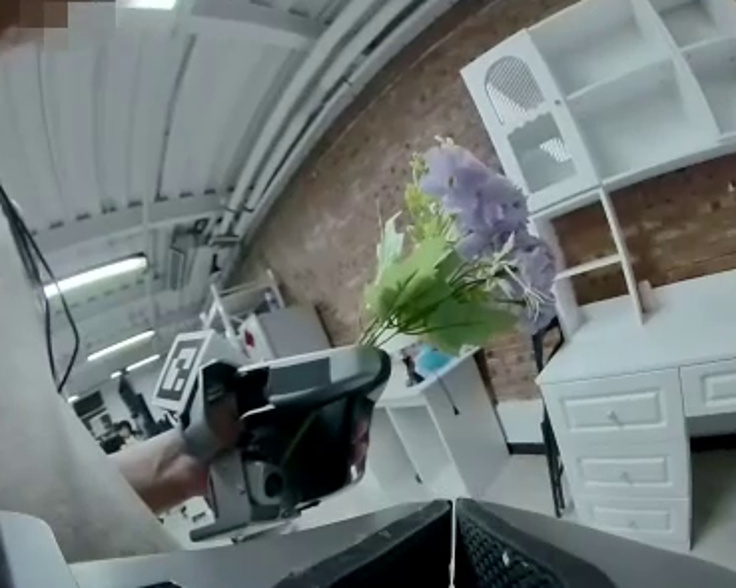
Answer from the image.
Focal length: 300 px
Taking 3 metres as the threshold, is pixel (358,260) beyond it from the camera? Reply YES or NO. NO.
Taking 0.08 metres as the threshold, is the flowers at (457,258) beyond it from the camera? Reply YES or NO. YES.
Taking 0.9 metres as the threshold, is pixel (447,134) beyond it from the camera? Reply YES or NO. YES.
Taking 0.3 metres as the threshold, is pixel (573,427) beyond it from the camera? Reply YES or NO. YES.
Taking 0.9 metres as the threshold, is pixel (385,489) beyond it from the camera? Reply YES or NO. YES.
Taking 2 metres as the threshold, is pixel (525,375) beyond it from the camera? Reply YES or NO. NO.
